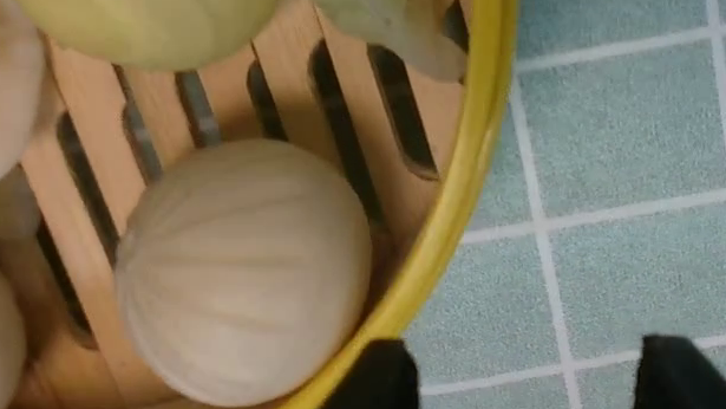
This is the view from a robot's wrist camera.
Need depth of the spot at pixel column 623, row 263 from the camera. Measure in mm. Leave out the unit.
245
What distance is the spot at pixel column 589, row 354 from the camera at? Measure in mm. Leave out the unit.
255
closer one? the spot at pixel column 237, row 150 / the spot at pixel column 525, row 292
spot at pixel column 237, row 150
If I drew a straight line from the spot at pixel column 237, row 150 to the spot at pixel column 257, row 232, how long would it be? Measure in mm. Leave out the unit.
20
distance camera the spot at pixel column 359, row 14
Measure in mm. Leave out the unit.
184
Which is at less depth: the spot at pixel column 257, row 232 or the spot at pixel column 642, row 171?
spot at pixel column 257, row 232
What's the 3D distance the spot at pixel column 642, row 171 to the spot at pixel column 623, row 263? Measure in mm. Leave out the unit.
23
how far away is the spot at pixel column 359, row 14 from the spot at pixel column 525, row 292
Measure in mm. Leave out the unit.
94
